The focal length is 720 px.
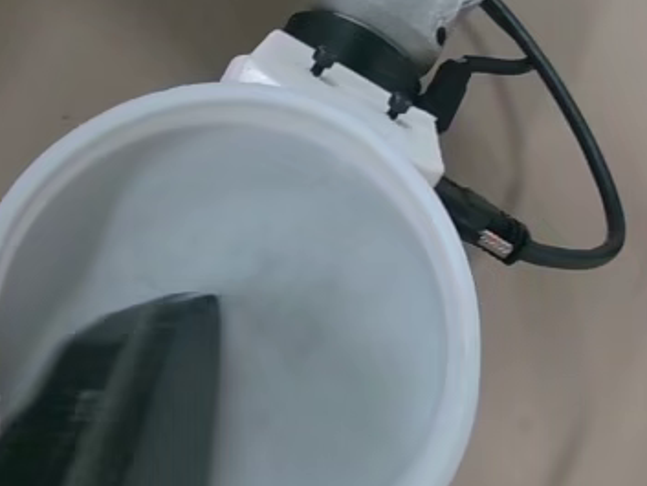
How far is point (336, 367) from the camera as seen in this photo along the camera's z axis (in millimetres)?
101

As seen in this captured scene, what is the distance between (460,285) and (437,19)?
0.137m

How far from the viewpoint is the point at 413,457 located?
98 millimetres

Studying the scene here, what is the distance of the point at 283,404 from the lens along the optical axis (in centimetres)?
10.0

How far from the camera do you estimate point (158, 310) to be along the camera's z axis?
88 millimetres

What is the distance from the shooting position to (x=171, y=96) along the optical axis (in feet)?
0.295

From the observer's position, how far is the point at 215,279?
10.1 centimetres

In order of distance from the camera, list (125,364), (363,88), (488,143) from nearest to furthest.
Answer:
(125,364), (363,88), (488,143)

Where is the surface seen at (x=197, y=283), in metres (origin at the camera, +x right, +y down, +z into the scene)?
(-0.017, 0.006, 0.101)

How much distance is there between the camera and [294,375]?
0.101m

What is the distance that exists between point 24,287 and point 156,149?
24 millimetres

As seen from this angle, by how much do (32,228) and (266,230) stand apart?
3.0 cm

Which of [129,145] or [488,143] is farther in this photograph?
[488,143]

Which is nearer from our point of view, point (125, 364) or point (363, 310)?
point (125, 364)

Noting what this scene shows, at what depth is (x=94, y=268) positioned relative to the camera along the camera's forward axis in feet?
0.321

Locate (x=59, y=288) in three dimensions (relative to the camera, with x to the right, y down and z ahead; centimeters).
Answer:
(-3.4, 0.6, 9.6)

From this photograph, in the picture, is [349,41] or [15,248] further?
[349,41]

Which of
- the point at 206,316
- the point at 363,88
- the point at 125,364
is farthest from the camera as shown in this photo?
the point at 363,88

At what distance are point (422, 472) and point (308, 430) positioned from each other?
0.055 feet

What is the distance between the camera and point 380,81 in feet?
0.680

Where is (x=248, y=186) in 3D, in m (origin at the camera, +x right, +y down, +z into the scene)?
(-0.010, -0.008, 0.097)

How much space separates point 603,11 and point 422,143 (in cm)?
20.7
